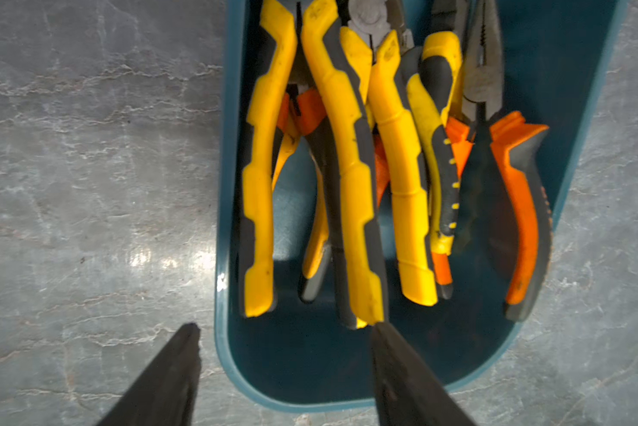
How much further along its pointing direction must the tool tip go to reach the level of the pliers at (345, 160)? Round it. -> Close to 5 cm.
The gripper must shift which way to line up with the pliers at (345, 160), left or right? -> Right for the pliers at (345, 160).
